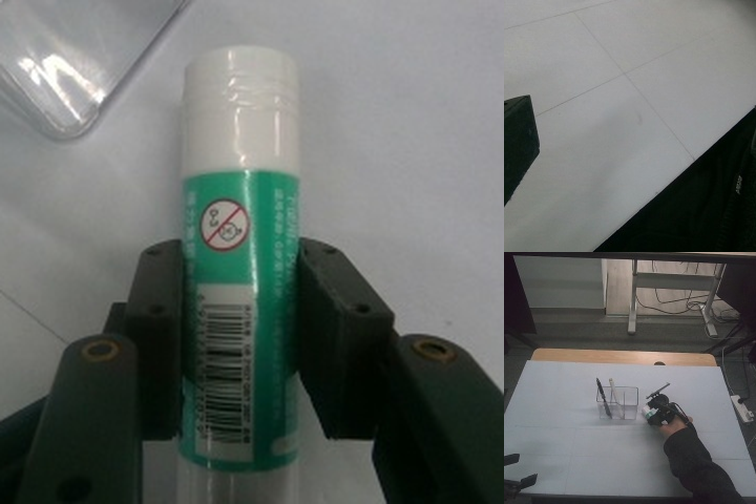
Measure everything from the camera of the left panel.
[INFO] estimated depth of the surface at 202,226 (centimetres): 8.7
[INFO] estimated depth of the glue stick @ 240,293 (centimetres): 8.4
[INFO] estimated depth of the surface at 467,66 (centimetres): 12.6
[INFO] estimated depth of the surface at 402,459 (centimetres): 6.9
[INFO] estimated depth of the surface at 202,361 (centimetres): 8.5
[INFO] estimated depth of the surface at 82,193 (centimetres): 11.2
